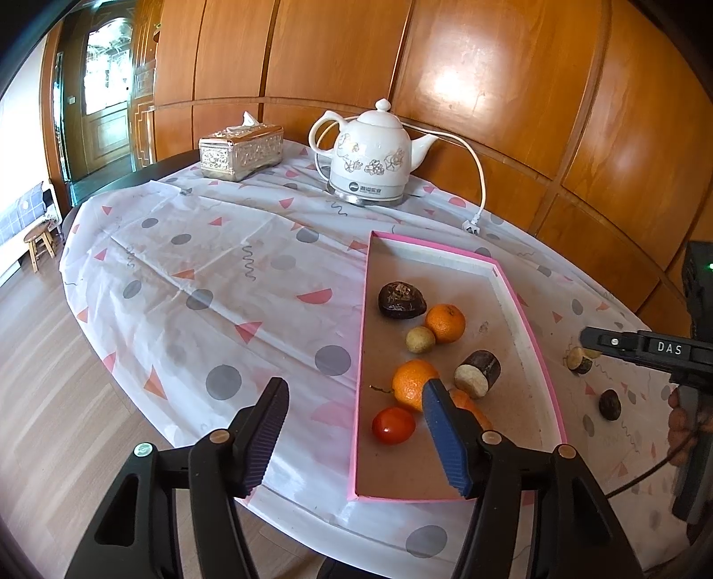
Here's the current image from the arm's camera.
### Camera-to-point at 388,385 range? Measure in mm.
218 mm.

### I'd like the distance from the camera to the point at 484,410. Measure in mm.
213 mm.

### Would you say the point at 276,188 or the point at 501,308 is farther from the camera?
The point at 276,188.

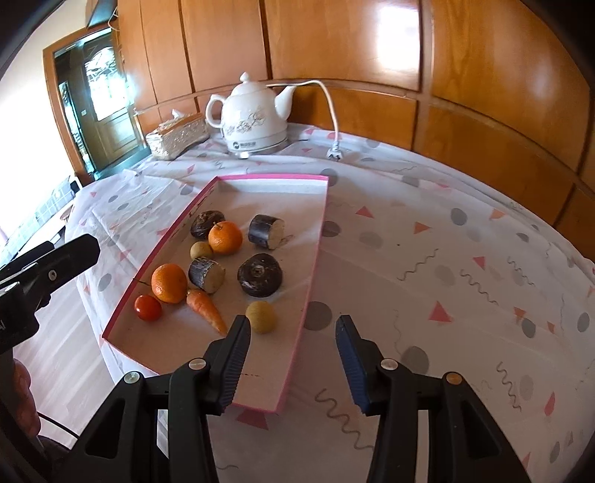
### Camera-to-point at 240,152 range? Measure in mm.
464 mm.

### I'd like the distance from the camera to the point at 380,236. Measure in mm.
272 mm.

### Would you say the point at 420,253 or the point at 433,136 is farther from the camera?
The point at 433,136.

